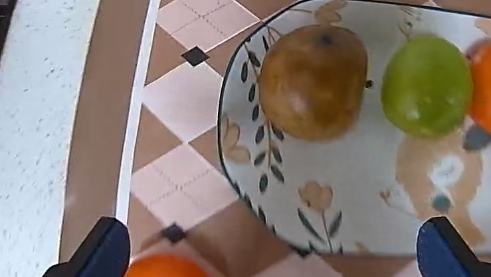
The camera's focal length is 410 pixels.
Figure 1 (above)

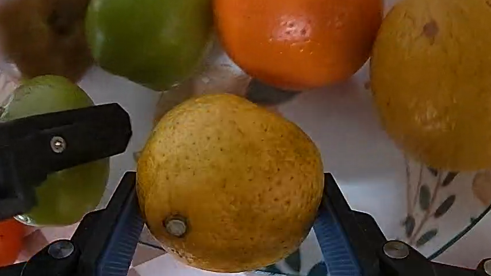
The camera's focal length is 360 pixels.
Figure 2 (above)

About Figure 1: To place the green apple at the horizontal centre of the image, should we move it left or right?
left
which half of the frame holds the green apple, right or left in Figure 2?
left
